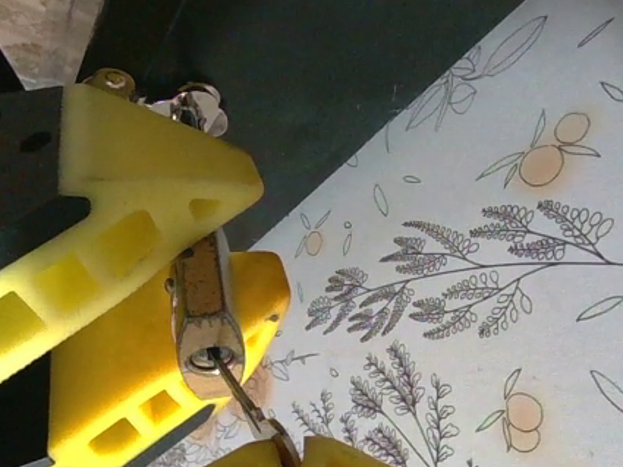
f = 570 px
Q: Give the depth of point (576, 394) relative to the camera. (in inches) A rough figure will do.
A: About 5 in.
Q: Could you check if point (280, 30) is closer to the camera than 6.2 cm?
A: no
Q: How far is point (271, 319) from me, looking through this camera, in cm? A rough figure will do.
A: Roughly 13 cm from the viewpoint.
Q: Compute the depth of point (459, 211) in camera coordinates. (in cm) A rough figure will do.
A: Roughly 16 cm from the viewpoint.
